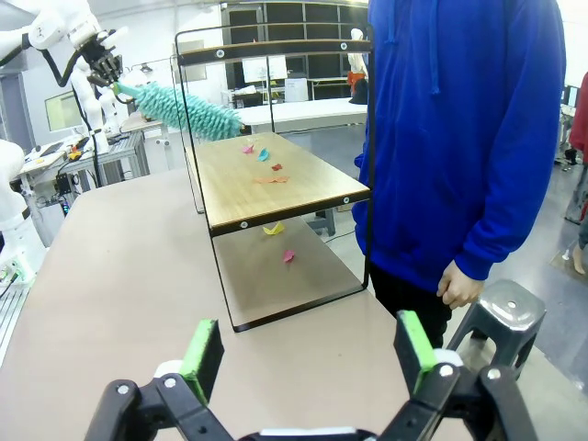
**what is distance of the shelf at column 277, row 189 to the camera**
About 42.9 cm.

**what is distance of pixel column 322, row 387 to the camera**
About 34.6 cm.

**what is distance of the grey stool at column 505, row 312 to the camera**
About 92.9 cm.

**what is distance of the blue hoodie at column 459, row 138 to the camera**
About 43.5 cm.

